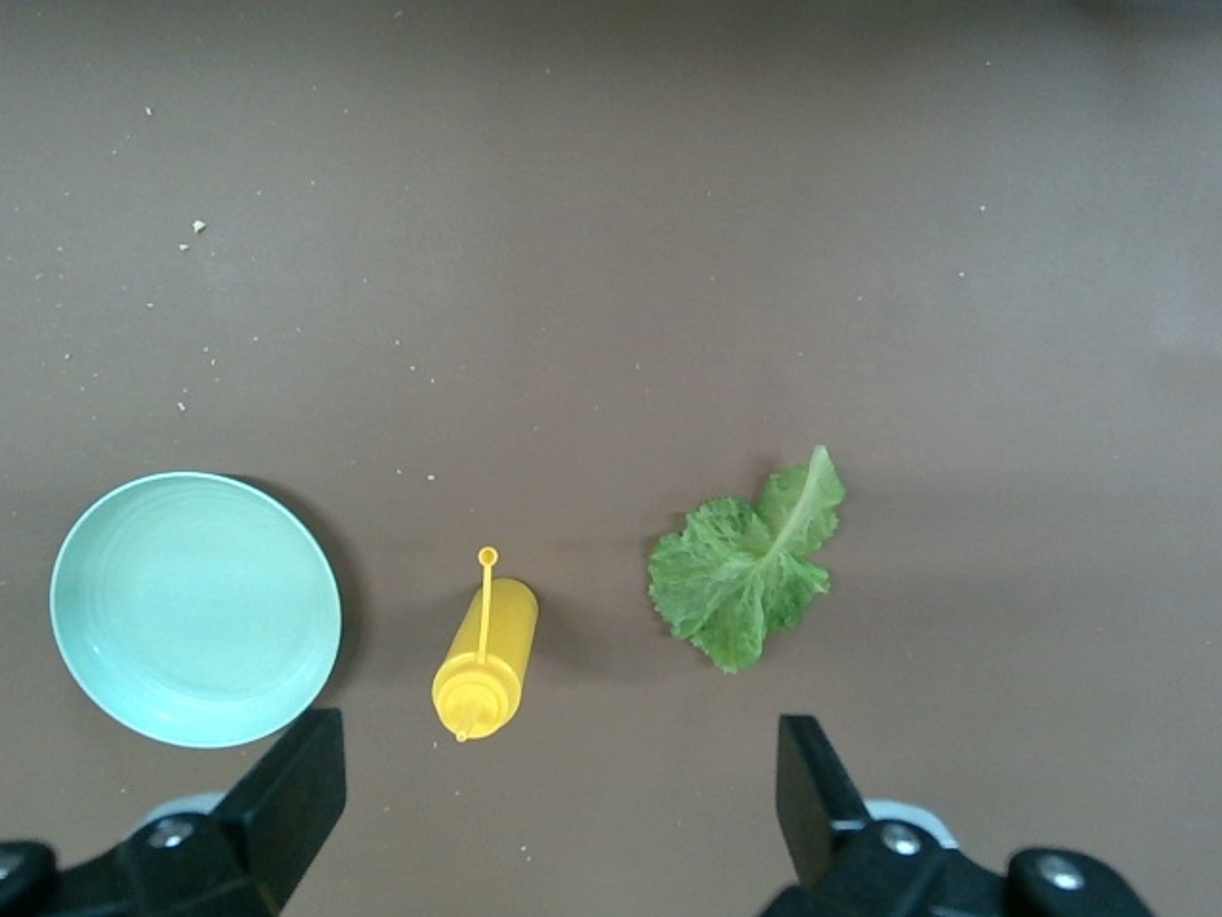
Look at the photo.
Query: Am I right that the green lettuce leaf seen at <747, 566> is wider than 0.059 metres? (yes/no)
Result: yes
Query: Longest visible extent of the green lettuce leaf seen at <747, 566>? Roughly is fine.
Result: 0.16 metres
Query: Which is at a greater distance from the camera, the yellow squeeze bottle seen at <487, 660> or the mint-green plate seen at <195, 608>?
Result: the mint-green plate
